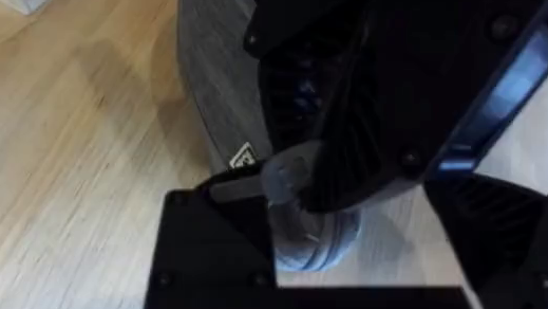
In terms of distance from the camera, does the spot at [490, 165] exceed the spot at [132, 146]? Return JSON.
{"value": true}
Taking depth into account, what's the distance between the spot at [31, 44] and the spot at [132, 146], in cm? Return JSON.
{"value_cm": 11.8}
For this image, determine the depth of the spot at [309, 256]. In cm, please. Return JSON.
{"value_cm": 18.9}
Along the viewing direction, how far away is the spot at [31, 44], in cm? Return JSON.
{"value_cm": 28.7}
